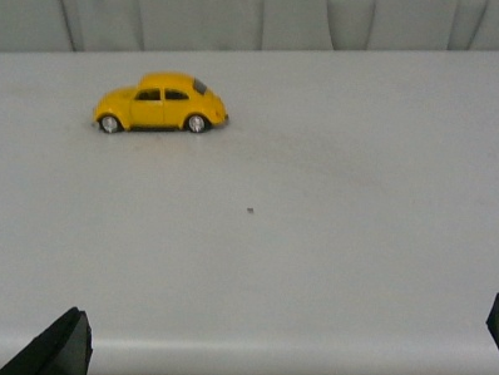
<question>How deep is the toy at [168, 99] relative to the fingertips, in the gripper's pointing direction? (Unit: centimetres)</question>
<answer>38</answer>
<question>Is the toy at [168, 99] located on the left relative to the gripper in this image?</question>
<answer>Yes</answer>
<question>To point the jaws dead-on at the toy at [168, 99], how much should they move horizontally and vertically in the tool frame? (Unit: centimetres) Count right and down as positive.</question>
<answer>-7, 9</answer>
